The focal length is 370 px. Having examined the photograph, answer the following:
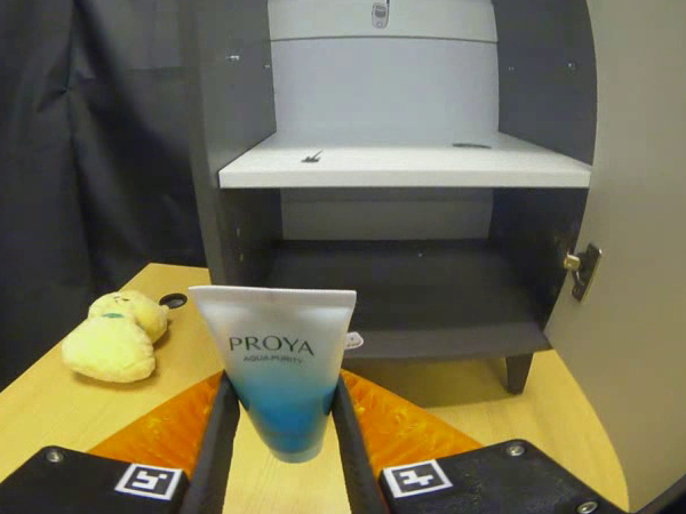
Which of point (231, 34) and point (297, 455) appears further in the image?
point (231, 34)

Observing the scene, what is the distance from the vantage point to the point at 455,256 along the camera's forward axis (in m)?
0.553

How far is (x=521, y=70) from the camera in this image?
398mm

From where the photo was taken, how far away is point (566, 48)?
10.97 inches

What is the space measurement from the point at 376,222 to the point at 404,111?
0.666 ft

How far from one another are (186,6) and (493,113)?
0.465 m

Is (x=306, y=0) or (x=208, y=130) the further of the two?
(x=306, y=0)

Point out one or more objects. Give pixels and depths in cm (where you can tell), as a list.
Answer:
- cabinet (389, 78): 48.4 cm
- tube (277, 363): 11.7 cm
- yellow plush toy (116, 338)

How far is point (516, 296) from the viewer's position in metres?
0.439

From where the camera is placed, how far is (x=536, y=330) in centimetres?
37.5

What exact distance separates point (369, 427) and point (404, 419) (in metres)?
0.012

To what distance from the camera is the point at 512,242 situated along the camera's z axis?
48.8 centimetres

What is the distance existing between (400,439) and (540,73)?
45.5cm

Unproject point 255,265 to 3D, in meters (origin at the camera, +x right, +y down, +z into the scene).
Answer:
(-0.104, 0.013, 0.441)

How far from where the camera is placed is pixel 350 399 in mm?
128

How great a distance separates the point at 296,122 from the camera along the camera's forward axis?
521 millimetres

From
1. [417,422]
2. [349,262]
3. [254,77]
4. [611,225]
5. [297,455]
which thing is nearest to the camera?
[417,422]

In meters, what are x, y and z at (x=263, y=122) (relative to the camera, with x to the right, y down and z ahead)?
(-0.097, -0.194, 0.436)
